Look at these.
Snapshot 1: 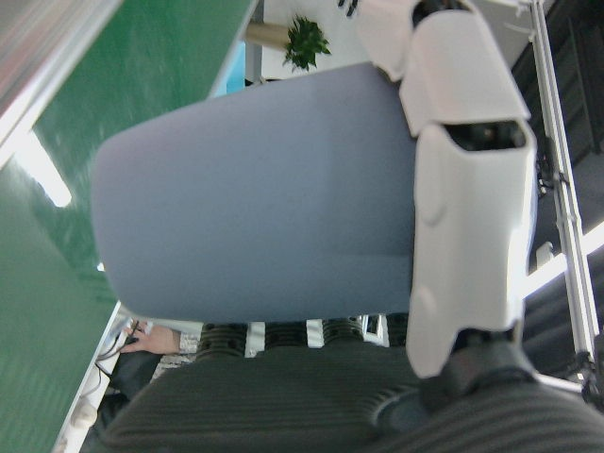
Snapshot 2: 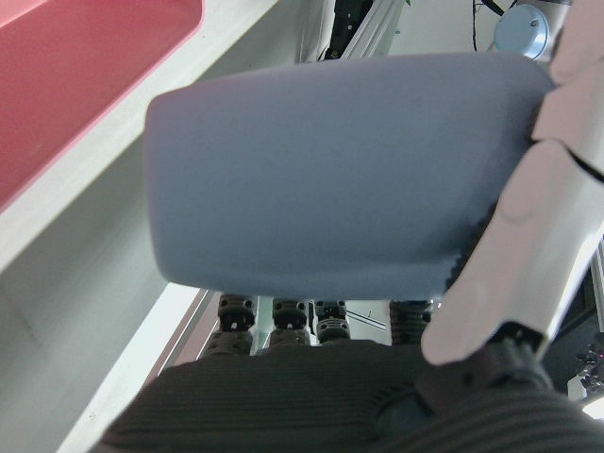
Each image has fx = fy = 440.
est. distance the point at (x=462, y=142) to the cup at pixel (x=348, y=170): 26 mm
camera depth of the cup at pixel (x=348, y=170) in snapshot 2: 101 mm
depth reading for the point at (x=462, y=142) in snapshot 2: 97 mm
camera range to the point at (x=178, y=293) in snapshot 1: 120 mm
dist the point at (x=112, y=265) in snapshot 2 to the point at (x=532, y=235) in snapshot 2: 560 mm
